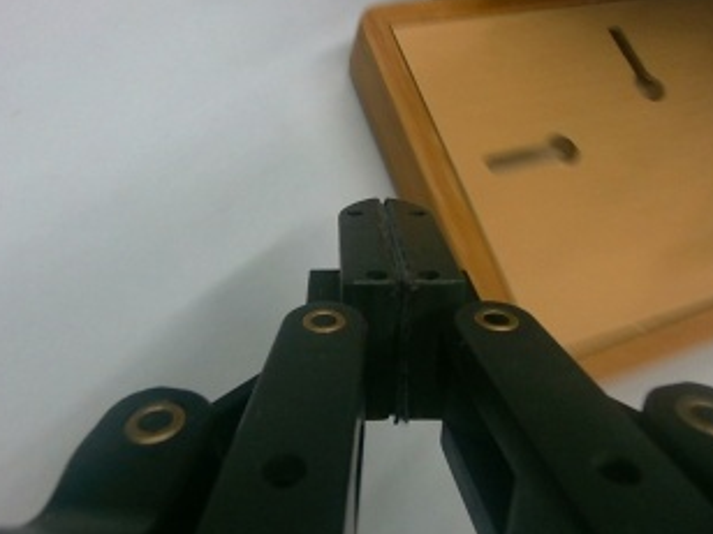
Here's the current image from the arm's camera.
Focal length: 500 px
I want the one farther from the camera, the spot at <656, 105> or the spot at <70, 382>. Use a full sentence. For the spot at <656, 105> versus the spot at <70, 382>, the deeper object is the spot at <656, 105>.
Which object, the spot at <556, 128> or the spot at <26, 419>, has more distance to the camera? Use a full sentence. Comparing how far the spot at <556, 128> and the spot at <26, 419> are from the camera, the farther is the spot at <556, 128>.
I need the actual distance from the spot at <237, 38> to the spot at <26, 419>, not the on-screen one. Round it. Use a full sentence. The spot at <237, 38> and the spot at <26, 419> sit about 12 centimetres from each other.
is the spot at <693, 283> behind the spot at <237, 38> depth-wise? No.
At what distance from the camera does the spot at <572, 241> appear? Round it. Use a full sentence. The estimated depth of the spot at <572, 241> from the camera is 13 centimetres.
